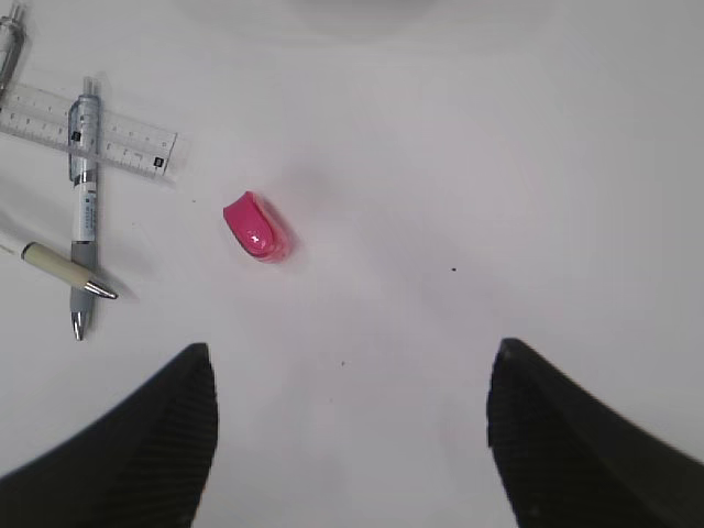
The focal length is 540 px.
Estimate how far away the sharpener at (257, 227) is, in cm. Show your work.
Actual span ≈ 4.0 cm
Edge pixels: (237, 199), (281, 260)
Apparent span = √((281 - 237)² + (260 - 199)²) = 75 px
Distance = focal length × actual span / apparent span = 540 × 4.0 / 75 = 28.8 cm
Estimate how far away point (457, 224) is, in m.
0.30
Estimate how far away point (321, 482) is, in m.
0.30
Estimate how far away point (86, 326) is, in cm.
31.0
